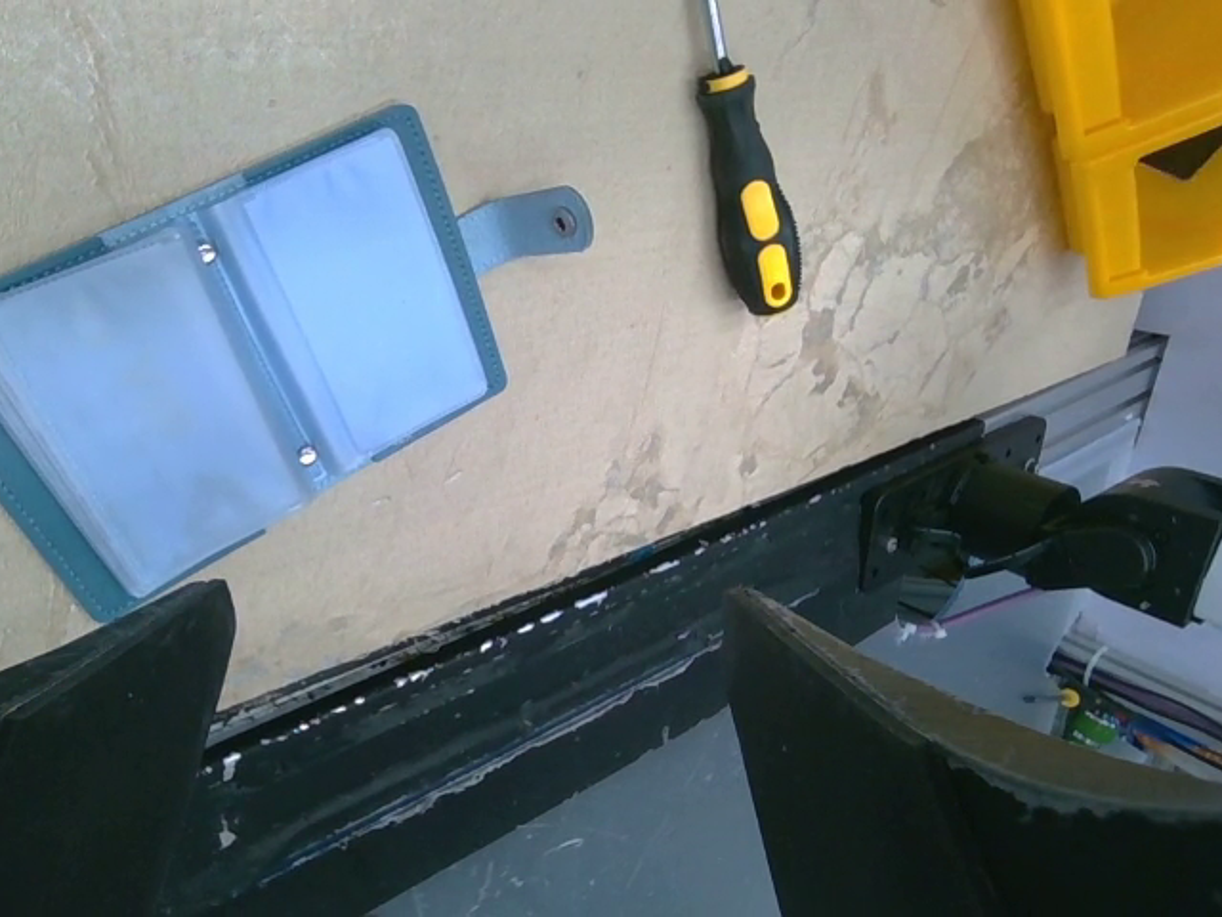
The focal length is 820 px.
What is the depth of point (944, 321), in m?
0.481
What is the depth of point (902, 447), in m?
0.504
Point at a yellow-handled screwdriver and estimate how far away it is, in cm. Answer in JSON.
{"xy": [758, 249], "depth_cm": 33.3}
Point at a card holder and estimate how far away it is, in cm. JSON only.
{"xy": [220, 354], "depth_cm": 23.9}
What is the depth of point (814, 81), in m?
0.353
